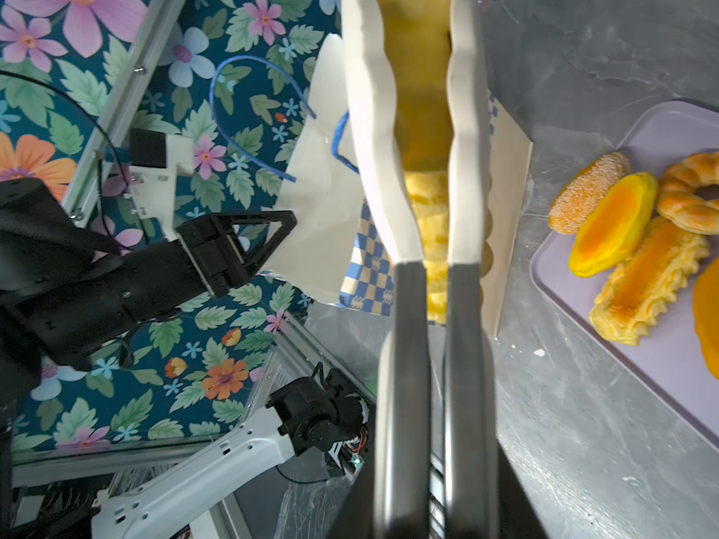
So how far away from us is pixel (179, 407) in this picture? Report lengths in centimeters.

78.8 cm

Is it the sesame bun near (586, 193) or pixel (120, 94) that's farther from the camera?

pixel (120, 94)

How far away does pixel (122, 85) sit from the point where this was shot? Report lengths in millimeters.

546 mm

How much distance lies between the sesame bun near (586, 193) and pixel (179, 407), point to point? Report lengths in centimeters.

81.7 cm

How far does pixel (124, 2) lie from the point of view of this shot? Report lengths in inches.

21.3 in

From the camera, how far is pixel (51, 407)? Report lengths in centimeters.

66.8 cm

